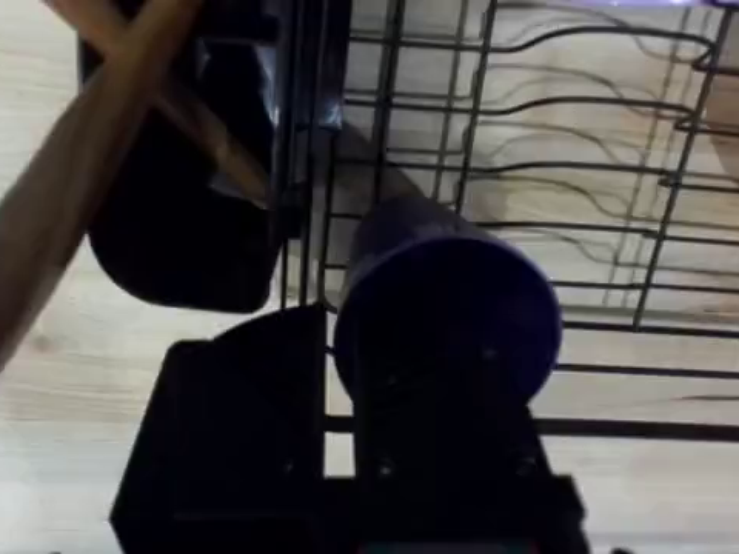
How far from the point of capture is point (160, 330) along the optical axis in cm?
30.8

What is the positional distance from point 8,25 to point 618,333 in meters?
0.358

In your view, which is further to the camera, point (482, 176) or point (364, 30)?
point (482, 176)

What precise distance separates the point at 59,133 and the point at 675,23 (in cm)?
28.7

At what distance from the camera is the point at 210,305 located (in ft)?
0.554

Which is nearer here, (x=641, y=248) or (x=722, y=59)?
(x=722, y=59)

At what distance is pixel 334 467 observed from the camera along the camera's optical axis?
354mm

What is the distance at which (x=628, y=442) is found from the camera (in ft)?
1.224

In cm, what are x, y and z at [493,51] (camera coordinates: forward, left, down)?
(27.3, -5.9, -10.8)

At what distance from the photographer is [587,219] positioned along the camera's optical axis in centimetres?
31.3

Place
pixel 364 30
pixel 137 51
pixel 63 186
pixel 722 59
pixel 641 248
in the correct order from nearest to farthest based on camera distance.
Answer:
pixel 63 186 < pixel 137 51 < pixel 364 30 < pixel 722 59 < pixel 641 248

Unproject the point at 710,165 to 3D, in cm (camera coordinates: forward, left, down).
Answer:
(30.9, -17.9, -5.9)

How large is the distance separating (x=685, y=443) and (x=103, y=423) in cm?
36.5

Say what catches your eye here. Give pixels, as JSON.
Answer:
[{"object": "black wire dish-drying rack", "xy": [571, 162]}, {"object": "black utensil holder", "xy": [179, 200]}, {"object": "dark blue-indigo tapered plastic cup", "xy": [450, 314]}]

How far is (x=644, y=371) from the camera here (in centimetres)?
35.4

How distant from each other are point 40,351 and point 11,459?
0.079m

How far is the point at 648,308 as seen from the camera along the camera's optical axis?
33.8 centimetres

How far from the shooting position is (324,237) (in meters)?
0.292
